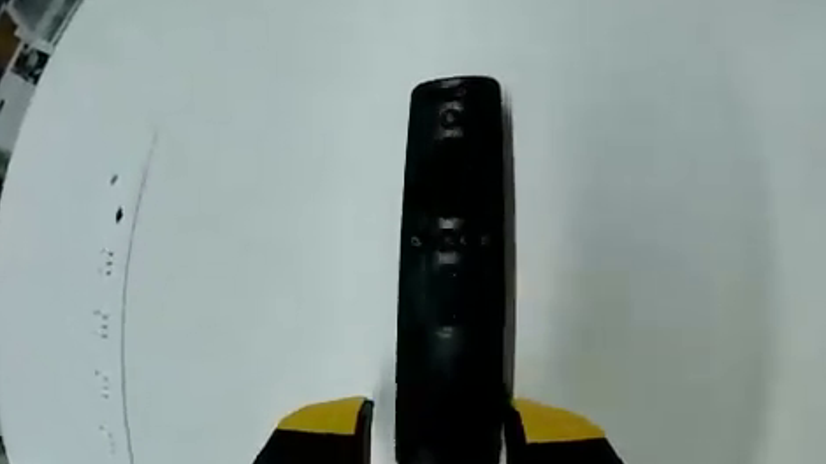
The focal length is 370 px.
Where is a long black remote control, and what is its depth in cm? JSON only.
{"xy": [450, 401], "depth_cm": 12.1}
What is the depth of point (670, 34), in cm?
16.0
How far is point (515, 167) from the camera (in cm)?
15.5
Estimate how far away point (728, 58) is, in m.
0.152
